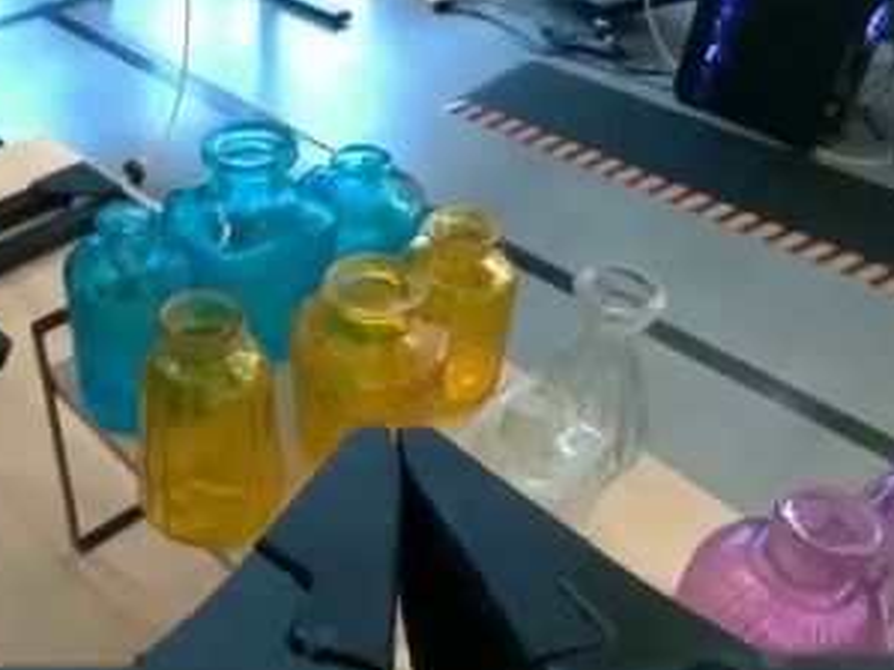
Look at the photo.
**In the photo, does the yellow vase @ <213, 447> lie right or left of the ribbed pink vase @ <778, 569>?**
left

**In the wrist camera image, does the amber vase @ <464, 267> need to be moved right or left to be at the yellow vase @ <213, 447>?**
left

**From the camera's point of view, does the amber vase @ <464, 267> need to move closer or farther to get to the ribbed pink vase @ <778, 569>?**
closer

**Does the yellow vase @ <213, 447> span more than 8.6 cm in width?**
No

